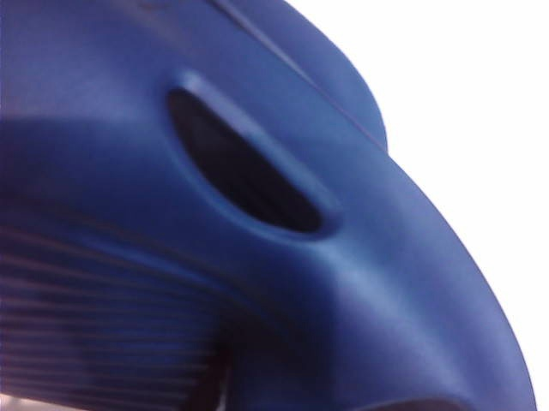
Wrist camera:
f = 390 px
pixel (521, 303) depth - 0.187 metres.
